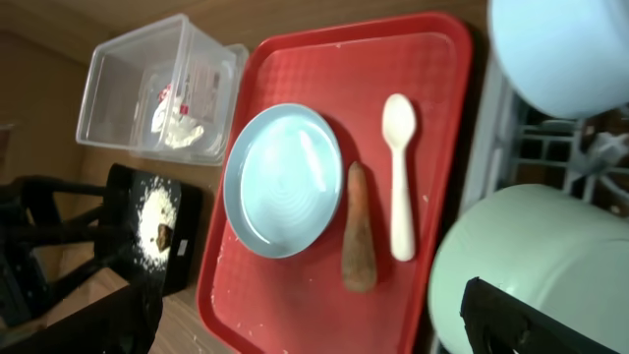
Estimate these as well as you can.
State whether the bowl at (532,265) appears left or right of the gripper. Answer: right
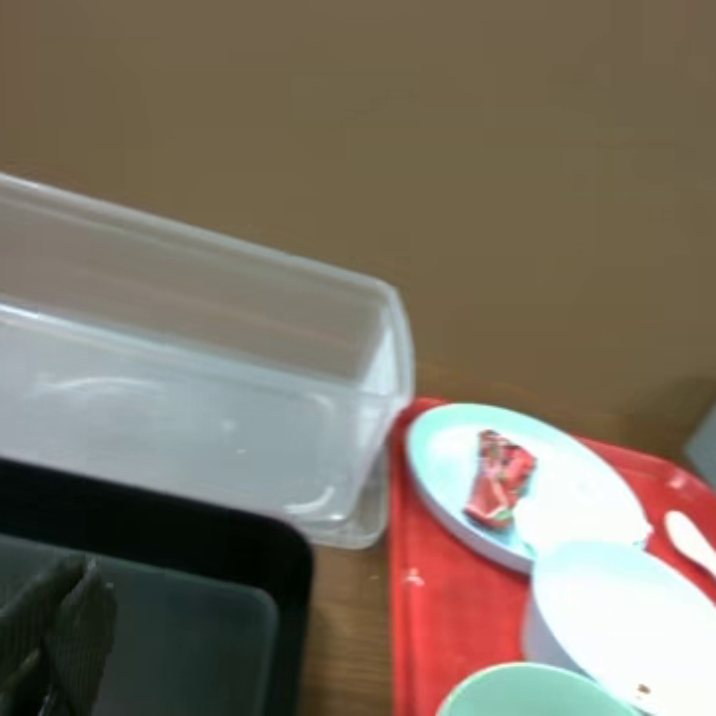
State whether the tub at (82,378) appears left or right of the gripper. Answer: left
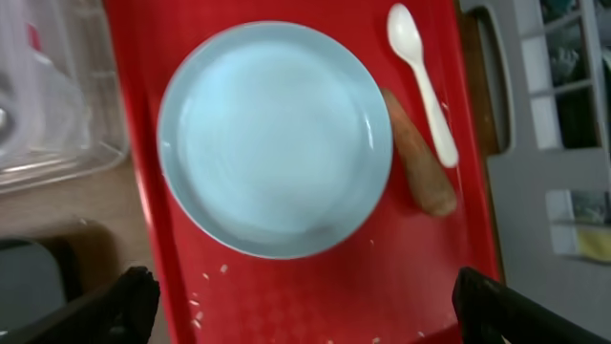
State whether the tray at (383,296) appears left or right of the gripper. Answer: right
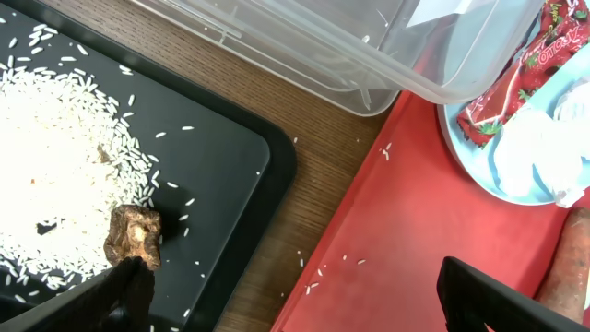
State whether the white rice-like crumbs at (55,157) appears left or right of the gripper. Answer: left
